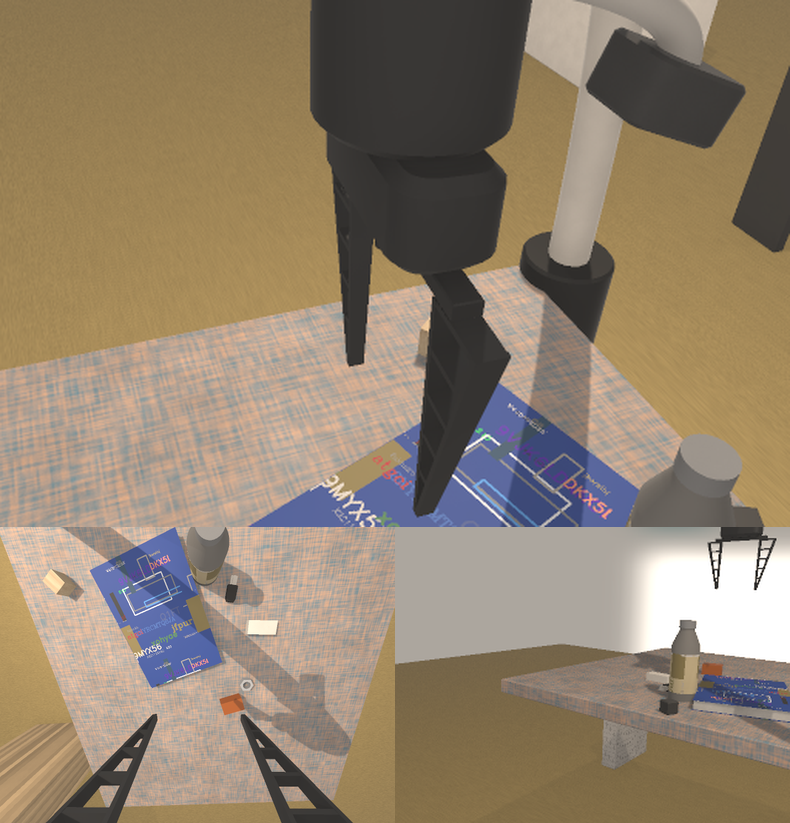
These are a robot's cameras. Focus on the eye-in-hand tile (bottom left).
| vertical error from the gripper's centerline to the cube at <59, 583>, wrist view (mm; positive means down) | -144 |
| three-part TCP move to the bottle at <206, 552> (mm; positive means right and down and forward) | (+9, -155, +84) |
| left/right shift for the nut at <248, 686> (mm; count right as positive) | +111 |
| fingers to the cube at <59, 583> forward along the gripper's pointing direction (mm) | 179 |
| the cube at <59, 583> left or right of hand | left |
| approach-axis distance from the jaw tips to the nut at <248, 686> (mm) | 195 |
